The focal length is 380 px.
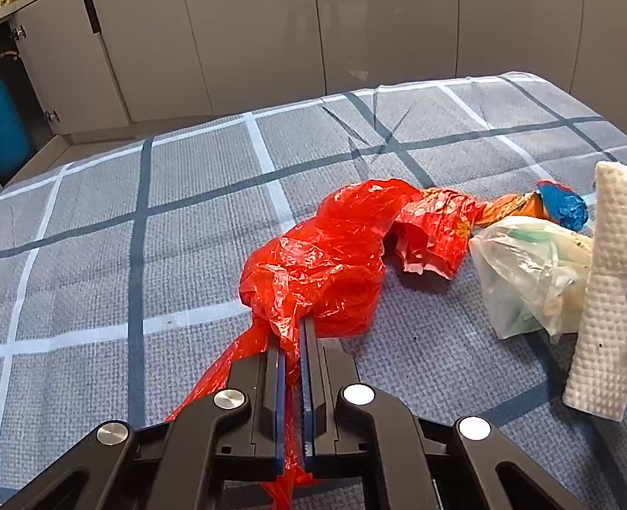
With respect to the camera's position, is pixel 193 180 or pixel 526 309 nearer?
pixel 526 309

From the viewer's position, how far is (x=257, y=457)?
6.7cm

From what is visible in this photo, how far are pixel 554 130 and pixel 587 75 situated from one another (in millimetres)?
1004

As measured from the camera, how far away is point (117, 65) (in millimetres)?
1156

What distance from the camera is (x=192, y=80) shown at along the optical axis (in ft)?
3.89

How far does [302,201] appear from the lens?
10.05 inches

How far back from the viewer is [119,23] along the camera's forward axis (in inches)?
40.21

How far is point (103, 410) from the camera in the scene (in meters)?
0.16

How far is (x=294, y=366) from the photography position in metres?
0.10

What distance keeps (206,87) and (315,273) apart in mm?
1292

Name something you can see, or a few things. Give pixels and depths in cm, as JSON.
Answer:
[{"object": "red bag", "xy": [327, 258], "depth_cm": 12.7}]

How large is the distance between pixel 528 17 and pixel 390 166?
102.5 centimetres

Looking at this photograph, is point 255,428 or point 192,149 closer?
point 255,428

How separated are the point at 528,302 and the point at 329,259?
0.301 feet

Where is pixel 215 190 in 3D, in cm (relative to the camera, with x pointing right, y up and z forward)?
(-7.5, 4.9, 27.6)

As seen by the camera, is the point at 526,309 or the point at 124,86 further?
the point at 124,86

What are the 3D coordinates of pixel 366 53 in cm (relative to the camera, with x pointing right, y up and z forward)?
(17.4, 61.6, 103.3)

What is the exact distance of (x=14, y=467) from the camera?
13.3cm
